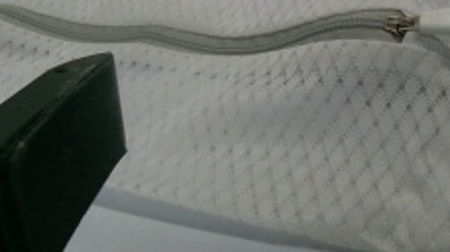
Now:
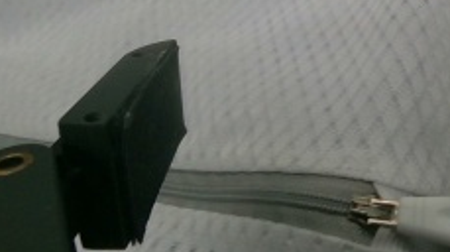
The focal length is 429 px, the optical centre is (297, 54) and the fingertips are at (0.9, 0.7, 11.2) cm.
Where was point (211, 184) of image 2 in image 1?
[277, 38]
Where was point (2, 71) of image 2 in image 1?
out of view
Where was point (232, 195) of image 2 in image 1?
[296, 36]
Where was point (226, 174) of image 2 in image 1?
[290, 29]
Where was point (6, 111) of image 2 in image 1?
[104, 11]
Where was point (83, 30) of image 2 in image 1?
out of view
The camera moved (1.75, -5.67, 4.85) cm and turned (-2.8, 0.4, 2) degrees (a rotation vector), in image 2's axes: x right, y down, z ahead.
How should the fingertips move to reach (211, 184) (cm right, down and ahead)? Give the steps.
Same point in image 1: (277, 38)
Lens distortion: small
Corrected for the turn = (277, 38) rotated by (2.8, -0.4, -2) degrees = (273, 18)
Parallax in y = 18 - 184 = -166 px
Pixels from centre = 18 - 54 = -36 px
Depth = (focal length × move down - pixels from centre × move ahead) / parallax = (429 × (-5.67) - (-36) × 4.85) / (-166) = (-2432.43 - (-174.6)) / (-166) = -2257.83 / (-166) = 13.6 cm
Right of the camera = (x - centre x) × depth / focal length = (211 - 297) × 13.6 / 429 = -2.7 cm
Down from the camera = (y - centre y) × depth / focal length = (184 - 54) × 13.6 / 429 = 4.1 cm
Offset = (right, down, depth) - fingertips = (-2.7, 4.1, 13.6) - (0.9, 0.7, 11.2) = (-3.6, 3.4, 2.4) cm
Would closing now pinch that exact spot? no
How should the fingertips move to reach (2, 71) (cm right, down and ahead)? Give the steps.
Same point in image 1: out of view, so can't triangulate
Estimated depth ≈ 19.8 cm
Right of the camera ≈ -13.8 cm
Down from the camera ≈ 0.8 cm
Offset = (right, down, depth) - fingertips = (-13.8, 0.8, 19.8) - (0.9, 0.7, 11.2) = (-14.7, 0.1, 8.6) cm
Would closing now pinch that exact spot? no
